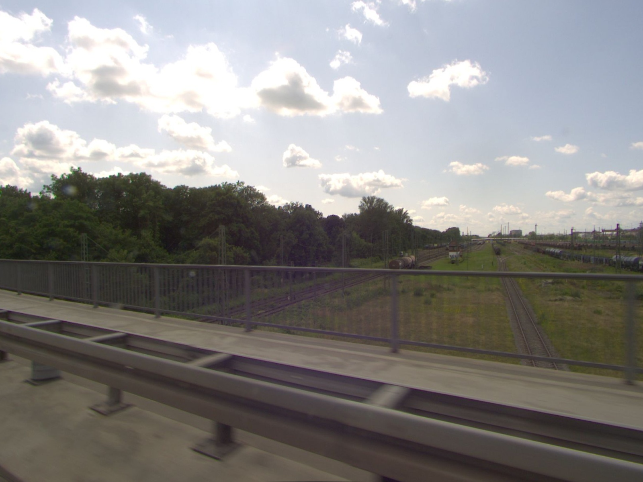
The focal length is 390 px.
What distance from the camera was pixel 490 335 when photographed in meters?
39.8

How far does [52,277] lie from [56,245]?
53.3 metres

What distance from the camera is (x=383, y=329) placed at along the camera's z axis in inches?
1683

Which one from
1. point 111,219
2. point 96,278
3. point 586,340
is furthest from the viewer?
point 111,219

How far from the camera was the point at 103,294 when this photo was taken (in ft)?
28.1

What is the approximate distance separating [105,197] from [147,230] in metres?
11.8

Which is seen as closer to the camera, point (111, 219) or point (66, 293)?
point (66, 293)

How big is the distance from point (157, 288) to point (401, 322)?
4218 cm

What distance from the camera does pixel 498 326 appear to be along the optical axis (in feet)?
145

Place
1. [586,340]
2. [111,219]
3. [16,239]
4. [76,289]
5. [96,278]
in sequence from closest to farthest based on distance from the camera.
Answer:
[96,278] < [76,289] < [586,340] < [16,239] < [111,219]

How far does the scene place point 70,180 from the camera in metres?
73.6

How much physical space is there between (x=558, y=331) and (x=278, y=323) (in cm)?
2985

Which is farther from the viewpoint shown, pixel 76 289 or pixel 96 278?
pixel 76 289

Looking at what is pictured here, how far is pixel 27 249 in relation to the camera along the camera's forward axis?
5211 cm

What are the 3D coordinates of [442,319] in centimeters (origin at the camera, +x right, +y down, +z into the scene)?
(1474, 918, 4807)

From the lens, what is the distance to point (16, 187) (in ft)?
240

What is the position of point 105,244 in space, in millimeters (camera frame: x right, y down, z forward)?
(-33927, 507, 61383)

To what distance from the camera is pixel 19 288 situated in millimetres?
11495

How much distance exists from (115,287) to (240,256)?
203 ft

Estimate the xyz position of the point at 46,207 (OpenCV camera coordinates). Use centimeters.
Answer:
(-4249, -498, 6015)

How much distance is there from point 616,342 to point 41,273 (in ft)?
147

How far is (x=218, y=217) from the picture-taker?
3119 inches

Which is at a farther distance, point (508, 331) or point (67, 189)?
point (67, 189)
